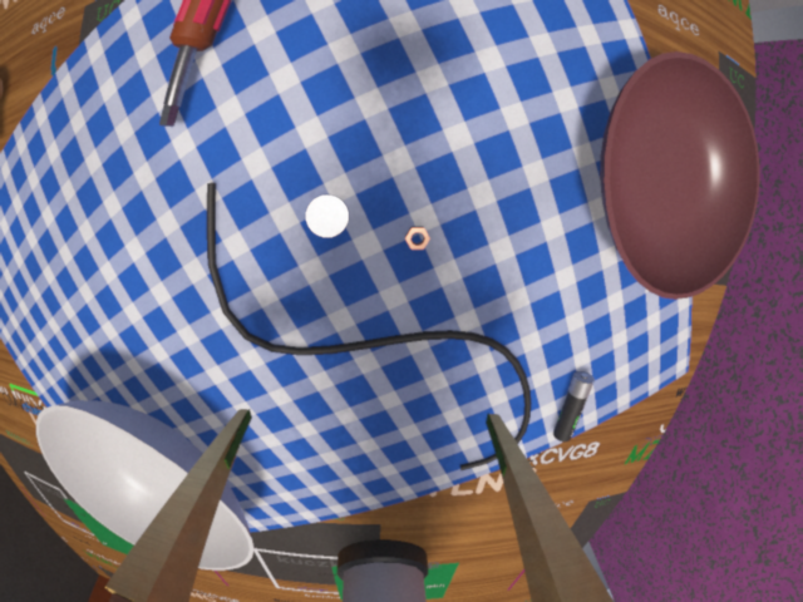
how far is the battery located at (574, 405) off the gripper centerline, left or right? 12.4 cm right.
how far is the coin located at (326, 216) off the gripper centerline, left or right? 1.8 cm left.
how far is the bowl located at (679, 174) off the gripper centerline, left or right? 17.5 cm right.
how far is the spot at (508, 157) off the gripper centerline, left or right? 6.6 cm right.
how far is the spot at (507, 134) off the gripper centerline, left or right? 6.5 cm right.
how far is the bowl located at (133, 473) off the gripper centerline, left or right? 21.9 cm left.
